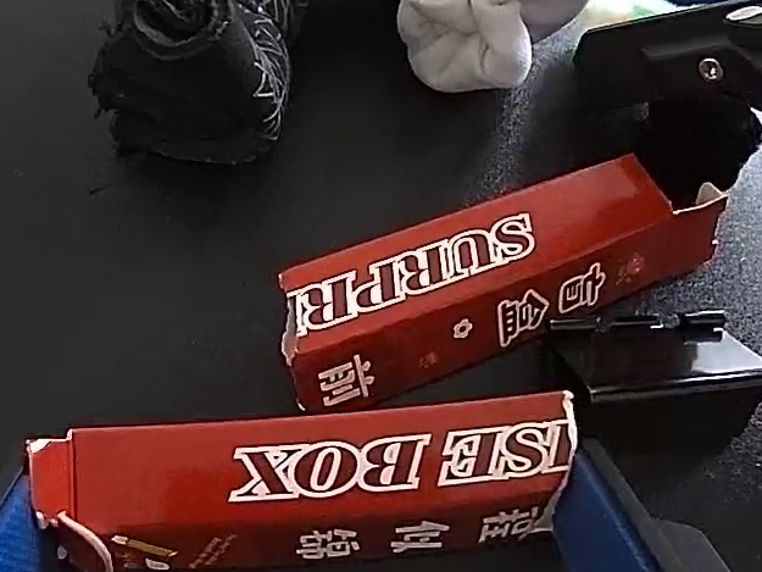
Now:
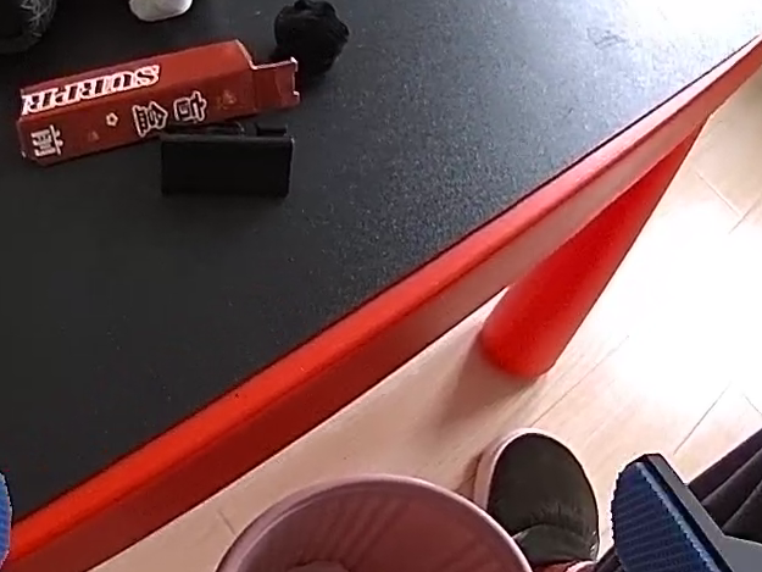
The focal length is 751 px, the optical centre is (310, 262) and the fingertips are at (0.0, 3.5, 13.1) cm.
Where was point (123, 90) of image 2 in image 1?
[479, 273]
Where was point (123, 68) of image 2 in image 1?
[469, 225]
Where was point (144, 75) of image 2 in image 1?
[509, 236]
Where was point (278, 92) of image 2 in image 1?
[699, 245]
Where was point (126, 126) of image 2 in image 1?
[483, 335]
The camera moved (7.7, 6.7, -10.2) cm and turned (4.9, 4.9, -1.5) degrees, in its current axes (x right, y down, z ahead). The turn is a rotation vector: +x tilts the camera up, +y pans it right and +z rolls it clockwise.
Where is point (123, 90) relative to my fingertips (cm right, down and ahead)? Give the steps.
In image 1: (479, 273)
Lens distortion: small
Without the rotation = (479, 273) rotated by (-4.9, -4.9, 1.5) degrees = (412, 340)
Disparity in x = 412 - 123 = 289 px
Pixels from centre = 412 - 310 = 102 px
Depth = (focal length · move right - pixels from centre · move ahead) / disparity = (751 · 7.7 - 102 · (-10.2)) / 289 = (5782.7 - (-1040.4)) / 289 = 6823.1 / 289 = 23.6 cm
Right of the camera ≈ -6.1 cm
Down from the camera ≈ -5.6 cm
From the fingertips = (right, down, depth) - fingertips = (-6.1, -5.6, 23.6) - (0.0, 3.5, 13.1) = (-6.1, -9.1, 10.5) cm
Is that point where the fingertips would close? no
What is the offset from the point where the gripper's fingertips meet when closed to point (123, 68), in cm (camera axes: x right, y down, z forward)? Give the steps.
In image 1: (469, 225)
Lens distortion: small
Without the rotation = (469, 225) rotated by (-4.9, -4.9, 1.5) degrees = (403, 293)
Disparity in x = 403 - 123 = 280 px
Pixels from centre = 403 - 310 = 93 px
Depth = (focal length · move right - pixels from centre · move ahead) / disparity = (751 · 7.7 - 93 · (-10.2)) / 280 = (5782.7 - (-948.6)) / 280 = 6731.3 / 280 = 24.0 cm
Right of the camera ≈ -6.2 cm
Down from the camera ≈ -6.5 cm
From the fingertips = (right, down, depth) - fingertips = (-6.2, -6.5, 24.0) - (0.0, 3.5, 13.1) = (-6.2, -10.0, 10.9) cm
Is that point where the fingertips would close? no
